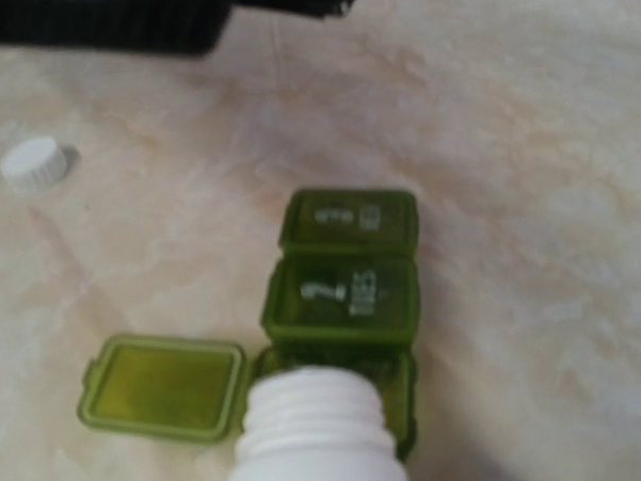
The range from the camera to the point at <100, 117> is 274 mm.
Checking the point at <283, 446> against the point at <0, 271>, the farther from the camera turns out to be the point at <0, 271>.
Measured point to point, the point at <309, 218> and the point at <0, 271> are 129 mm apart.
Between the point at <117, 139> and the point at <309, 218>, the object deeper in the scene is the point at <117, 139>.
Checking the point at <113, 20> against the point at <295, 111>, the farther from the camera turns out to be the point at <295, 111>.
The distance separating the point at <113, 20> and the point at <117, 139> is roughly 196 mm.
The distance of the point at <283, 446> from the point at <100, 117> is about 239 mm.
